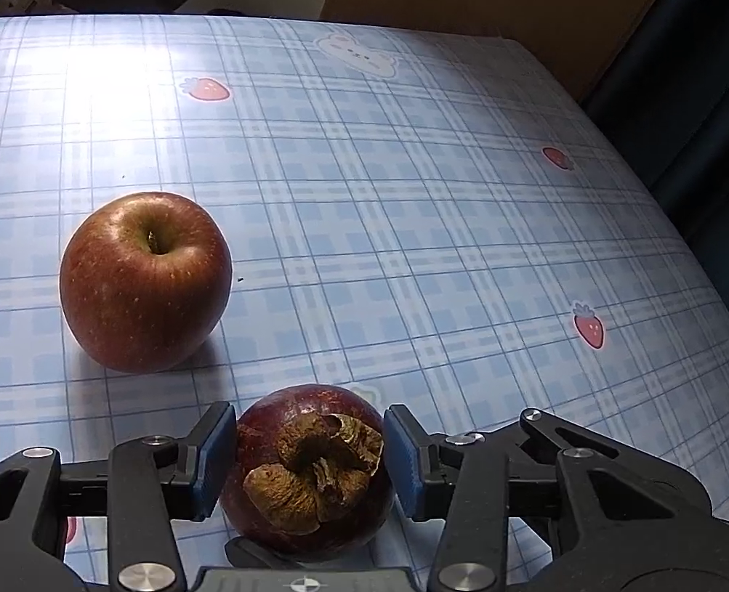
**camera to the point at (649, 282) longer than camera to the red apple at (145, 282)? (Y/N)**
Y

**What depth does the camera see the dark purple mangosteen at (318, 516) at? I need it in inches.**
From where the picture was taken, the dark purple mangosteen at (318, 516) is about 5.7 in away.

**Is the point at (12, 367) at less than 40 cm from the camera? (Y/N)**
Y

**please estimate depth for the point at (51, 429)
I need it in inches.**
The point at (51, 429) is at a depth of 6.8 in.

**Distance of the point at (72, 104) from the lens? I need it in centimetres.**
The point at (72, 104) sits 26.1 cm from the camera.

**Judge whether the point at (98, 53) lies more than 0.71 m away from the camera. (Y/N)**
N

